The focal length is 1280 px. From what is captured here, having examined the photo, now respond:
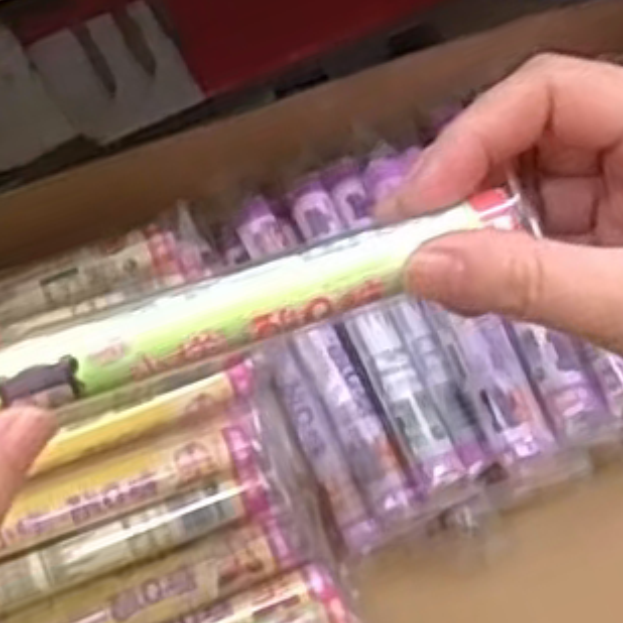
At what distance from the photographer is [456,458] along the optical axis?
49.0 centimetres

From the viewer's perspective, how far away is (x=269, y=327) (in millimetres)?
300

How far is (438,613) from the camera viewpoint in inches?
19.42

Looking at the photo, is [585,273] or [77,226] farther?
[77,226]

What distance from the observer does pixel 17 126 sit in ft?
2.151

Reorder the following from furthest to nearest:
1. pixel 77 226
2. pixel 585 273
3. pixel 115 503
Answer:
pixel 77 226
pixel 115 503
pixel 585 273

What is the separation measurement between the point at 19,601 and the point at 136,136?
0.899 ft

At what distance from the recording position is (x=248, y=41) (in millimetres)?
675

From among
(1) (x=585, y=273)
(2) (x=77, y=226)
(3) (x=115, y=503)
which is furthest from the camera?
(2) (x=77, y=226)

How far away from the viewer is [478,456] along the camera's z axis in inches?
19.32

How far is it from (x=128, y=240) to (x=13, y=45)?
224 millimetres

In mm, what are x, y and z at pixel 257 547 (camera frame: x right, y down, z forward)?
(-20, 85, 471)

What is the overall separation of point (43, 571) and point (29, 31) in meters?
0.326

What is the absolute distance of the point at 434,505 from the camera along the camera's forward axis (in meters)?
0.481

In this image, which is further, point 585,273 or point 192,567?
point 192,567

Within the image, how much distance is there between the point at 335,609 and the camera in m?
0.467

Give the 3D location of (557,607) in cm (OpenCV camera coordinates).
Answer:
(9.3, 11.2, 50.0)

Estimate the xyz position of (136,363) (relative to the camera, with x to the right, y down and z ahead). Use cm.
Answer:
(-4.0, 1.2, 29.3)

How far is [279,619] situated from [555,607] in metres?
0.108

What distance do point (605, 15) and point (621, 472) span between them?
7.68 inches

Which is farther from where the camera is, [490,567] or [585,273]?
[490,567]

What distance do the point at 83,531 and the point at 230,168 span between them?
165 mm

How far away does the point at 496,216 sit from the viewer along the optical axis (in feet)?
1.014
